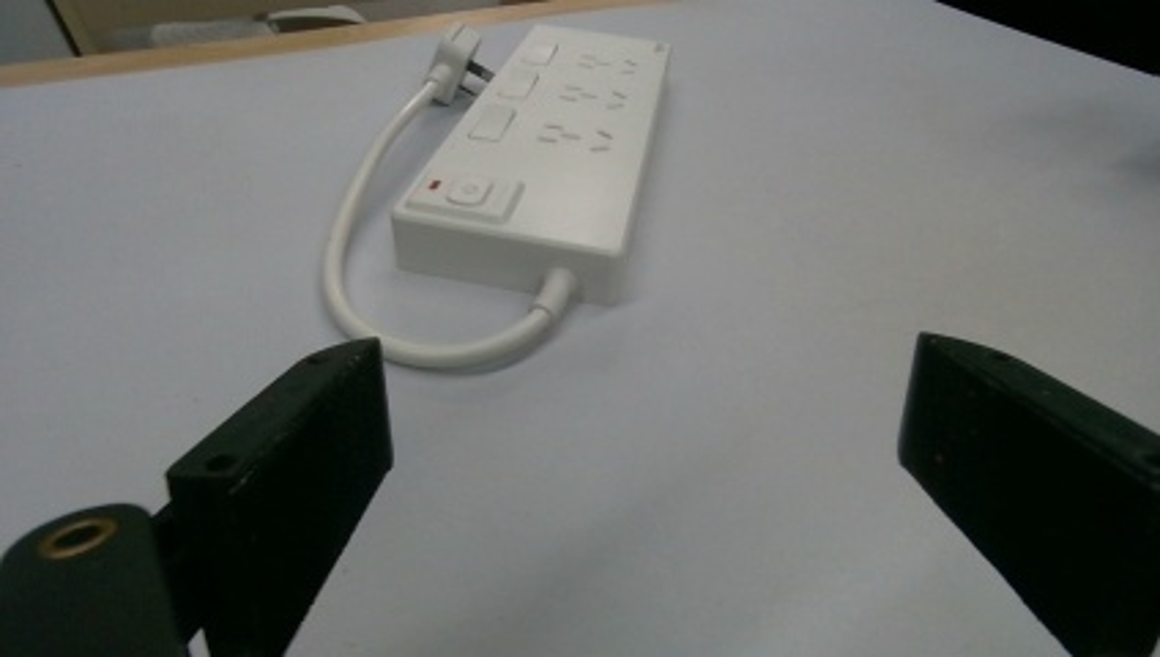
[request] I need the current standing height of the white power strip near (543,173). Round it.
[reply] 1 inch
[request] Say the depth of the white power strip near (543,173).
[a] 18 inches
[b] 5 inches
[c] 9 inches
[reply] c
